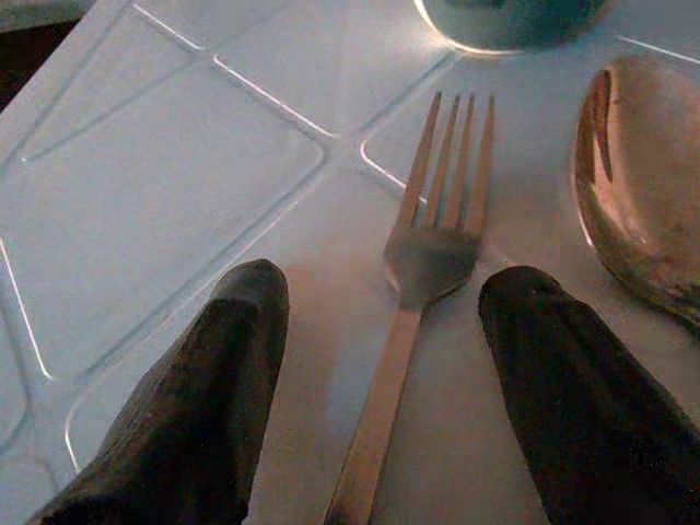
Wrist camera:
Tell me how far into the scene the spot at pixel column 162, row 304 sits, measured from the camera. 4.5 inches, roughly.
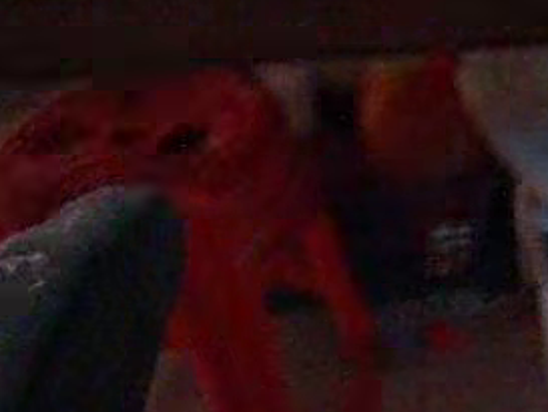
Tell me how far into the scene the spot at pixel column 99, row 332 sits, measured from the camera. 3.1 inches, roughly.
